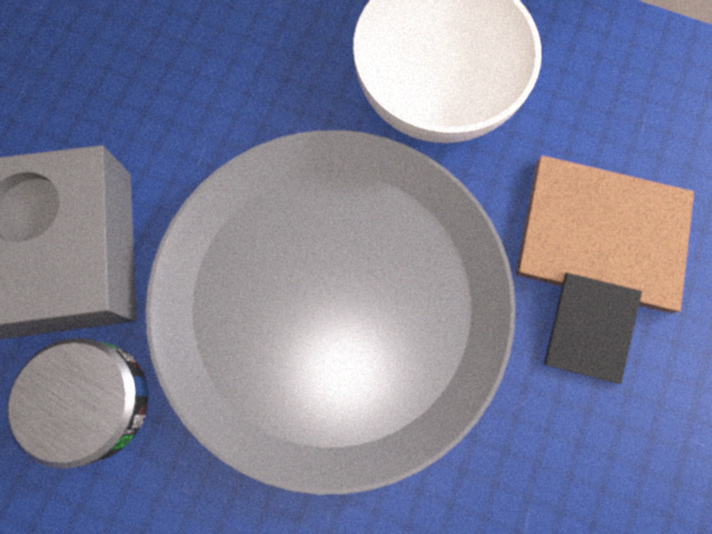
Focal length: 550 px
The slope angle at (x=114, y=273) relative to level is 90°.
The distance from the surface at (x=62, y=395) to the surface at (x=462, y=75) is 38.8 cm.
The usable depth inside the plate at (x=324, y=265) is 1.6 cm.
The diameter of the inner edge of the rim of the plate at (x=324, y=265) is 26.0 cm.
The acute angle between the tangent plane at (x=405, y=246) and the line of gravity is 90°.
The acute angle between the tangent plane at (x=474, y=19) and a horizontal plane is 59°.
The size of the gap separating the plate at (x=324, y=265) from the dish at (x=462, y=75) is 0.8 cm.
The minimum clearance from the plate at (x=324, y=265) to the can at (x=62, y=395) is 1.3 cm.
